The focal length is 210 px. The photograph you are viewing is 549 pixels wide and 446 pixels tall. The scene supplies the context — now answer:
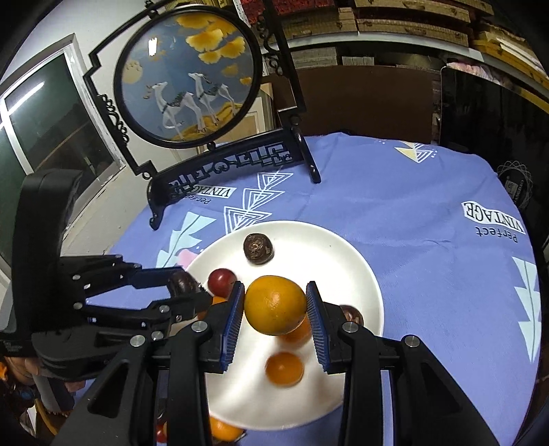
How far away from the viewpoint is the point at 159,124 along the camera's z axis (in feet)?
1.117

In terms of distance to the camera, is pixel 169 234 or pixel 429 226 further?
pixel 169 234

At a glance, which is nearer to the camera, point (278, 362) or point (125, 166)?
point (278, 362)

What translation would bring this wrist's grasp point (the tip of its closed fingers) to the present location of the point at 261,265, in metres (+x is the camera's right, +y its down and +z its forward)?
(-0.020, 0.006, 0.155)

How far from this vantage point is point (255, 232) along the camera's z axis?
293mm

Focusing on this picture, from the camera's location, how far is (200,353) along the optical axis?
2.59 inches

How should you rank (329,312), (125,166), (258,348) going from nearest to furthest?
(329,312) < (258,348) < (125,166)

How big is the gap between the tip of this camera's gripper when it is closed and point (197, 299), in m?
0.066

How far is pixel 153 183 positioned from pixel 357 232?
0.438m

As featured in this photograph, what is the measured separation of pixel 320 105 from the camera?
0.905m

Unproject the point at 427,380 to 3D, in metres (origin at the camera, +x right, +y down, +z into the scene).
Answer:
(0.054, 0.052, 0.046)

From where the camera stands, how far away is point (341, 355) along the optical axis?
65mm

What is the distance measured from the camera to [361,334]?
71 millimetres

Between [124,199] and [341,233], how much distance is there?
1.338m

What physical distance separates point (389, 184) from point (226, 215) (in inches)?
11.93

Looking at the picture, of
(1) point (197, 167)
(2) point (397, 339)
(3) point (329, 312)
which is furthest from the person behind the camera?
(1) point (197, 167)

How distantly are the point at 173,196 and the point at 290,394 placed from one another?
480mm

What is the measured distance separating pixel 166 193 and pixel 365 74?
947 millimetres

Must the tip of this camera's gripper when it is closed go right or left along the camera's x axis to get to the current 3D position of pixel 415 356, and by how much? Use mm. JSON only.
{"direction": "right", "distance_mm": 50}

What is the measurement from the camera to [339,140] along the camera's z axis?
468 millimetres

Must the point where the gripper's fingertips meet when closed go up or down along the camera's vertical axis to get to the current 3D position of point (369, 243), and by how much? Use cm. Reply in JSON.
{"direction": "up", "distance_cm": 2.4}

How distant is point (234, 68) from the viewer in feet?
0.931

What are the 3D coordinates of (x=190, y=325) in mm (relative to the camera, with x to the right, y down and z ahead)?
(-35, 38, 77)

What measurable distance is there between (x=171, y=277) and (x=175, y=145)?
0.328 meters

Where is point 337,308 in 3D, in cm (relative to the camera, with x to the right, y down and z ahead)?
(2.9, 3.5, 9.3)

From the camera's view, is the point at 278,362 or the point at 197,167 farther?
the point at 197,167

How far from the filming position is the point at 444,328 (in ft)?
0.527
